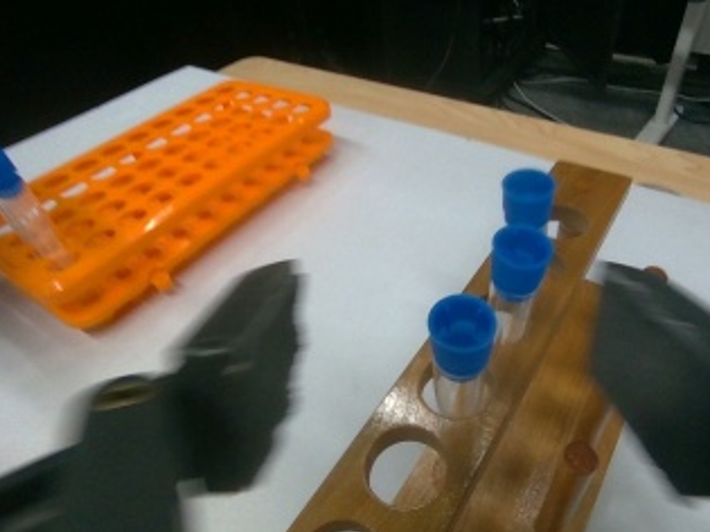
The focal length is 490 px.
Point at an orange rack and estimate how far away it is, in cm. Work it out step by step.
Pixel: (145, 197)
Endpoints: (11, 282), (328, 115)
Size in pixels = sqrt((328 - 11)^2 + (282 - 115)^2) = 358 px
Physical size: about 23.4 cm
Distance from the camera = focal length * physical size / size in pixels = 490 * 23.4 / 358 = 32.0 cm
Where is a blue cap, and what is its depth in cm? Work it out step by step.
Pixel: (460, 321)
Endpoints: (462, 294), (462, 379)
Size in pixels = 379 - 294 = 85 px
Physical size: about 1.9 cm
Distance from the camera = focal length * physical size / size in pixels = 490 * 1.9 / 85 = 11.0 cm
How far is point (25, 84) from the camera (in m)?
0.928
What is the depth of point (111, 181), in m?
0.332
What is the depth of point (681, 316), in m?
0.075
